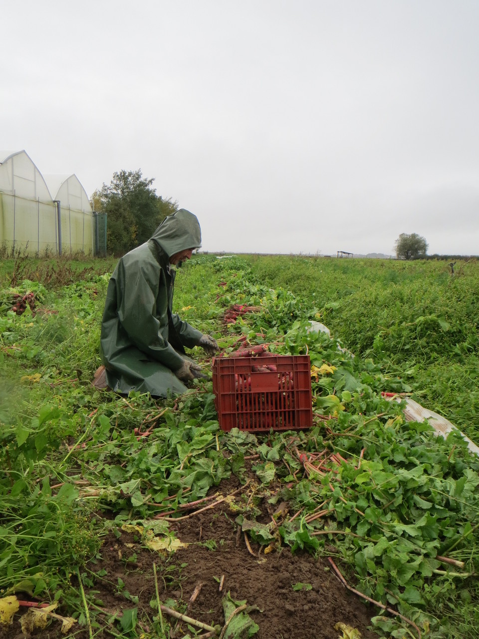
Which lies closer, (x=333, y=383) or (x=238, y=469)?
(x=238, y=469)

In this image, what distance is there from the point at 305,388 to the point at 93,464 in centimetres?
139

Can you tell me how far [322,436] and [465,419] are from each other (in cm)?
158

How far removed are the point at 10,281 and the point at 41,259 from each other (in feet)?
21.8

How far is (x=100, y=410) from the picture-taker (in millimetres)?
3328

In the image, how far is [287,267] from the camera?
607 inches

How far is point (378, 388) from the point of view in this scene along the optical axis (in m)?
3.79

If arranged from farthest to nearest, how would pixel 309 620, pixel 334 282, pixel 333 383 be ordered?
pixel 334 282
pixel 333 383
pixel 309 620

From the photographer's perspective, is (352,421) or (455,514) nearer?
(455,514)

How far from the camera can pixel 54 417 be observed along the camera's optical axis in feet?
5.50

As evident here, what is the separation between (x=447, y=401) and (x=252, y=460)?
2.23 meters

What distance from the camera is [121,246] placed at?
29.9 metres

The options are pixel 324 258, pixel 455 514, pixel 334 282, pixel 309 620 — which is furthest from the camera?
pixel 324 258

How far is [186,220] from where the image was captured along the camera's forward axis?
371 centimetres

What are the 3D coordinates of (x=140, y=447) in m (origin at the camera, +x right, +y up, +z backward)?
(-0.62, -0.81, -2.88)

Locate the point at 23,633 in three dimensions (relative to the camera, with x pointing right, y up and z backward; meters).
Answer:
(-0.74, -1.07, -1.56)

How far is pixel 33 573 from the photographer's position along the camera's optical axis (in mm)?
1735

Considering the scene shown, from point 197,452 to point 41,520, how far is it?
114 centimetres

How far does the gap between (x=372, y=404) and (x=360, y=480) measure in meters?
1.02

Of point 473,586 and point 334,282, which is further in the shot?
point 334,282

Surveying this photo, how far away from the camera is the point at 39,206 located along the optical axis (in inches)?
683

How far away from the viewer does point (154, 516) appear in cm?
232

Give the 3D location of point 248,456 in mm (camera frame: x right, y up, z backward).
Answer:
(54, -851, -2844)
